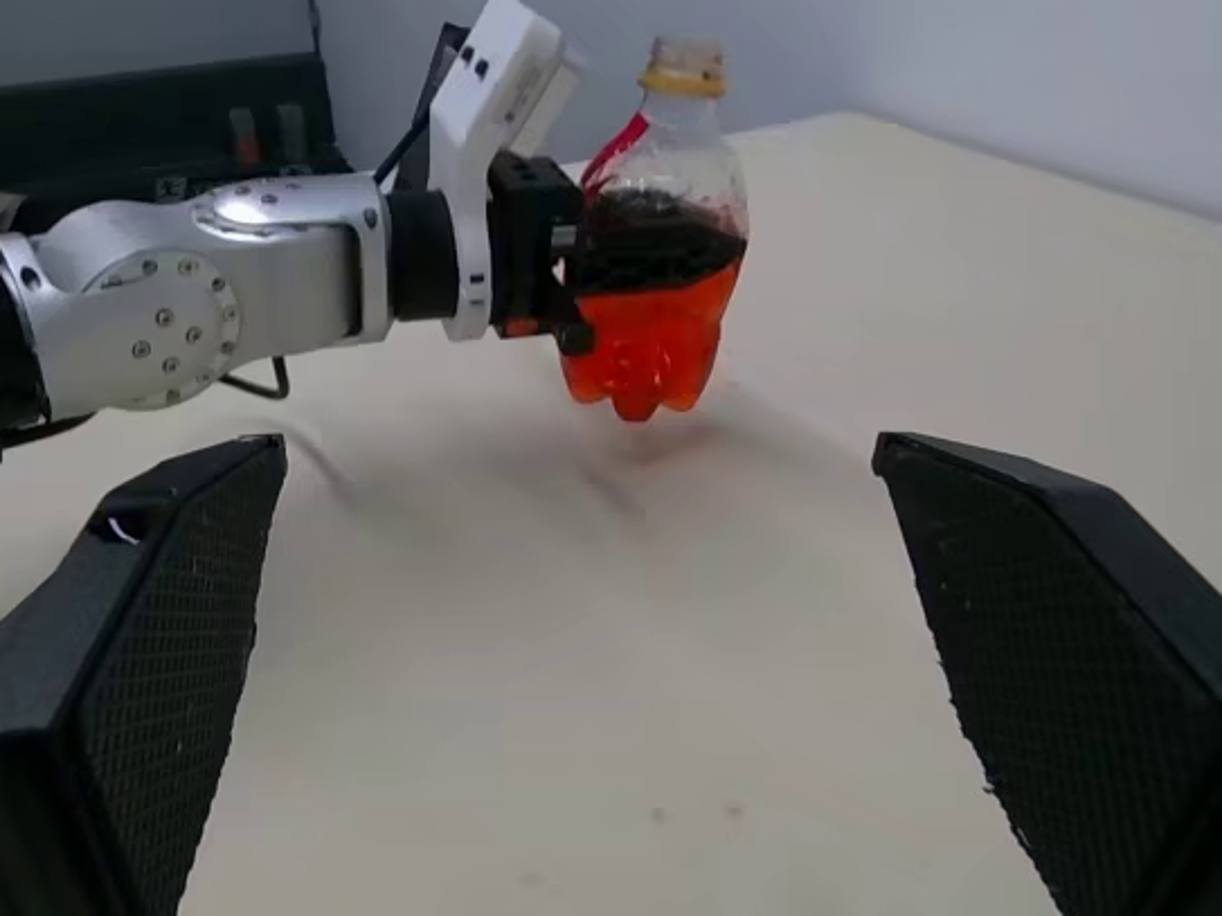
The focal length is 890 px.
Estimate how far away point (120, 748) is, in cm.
6.2
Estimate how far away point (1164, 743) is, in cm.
6.1
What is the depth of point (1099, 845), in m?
0.067
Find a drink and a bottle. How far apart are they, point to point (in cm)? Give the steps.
Drink: pixel (649, 343), depth ≈ 34.2 cm
Bottle: pixel (658, 244), depth ≈ 31.7 cm
Difference in the image plane ≈ 3.5 cm
Depth difference = 34.2 - 31.7 = 2.5 cm
Total distance = √(difference in the image plane² + depth difference²) = √(3.5² + 2.5²) = 4.3 cm
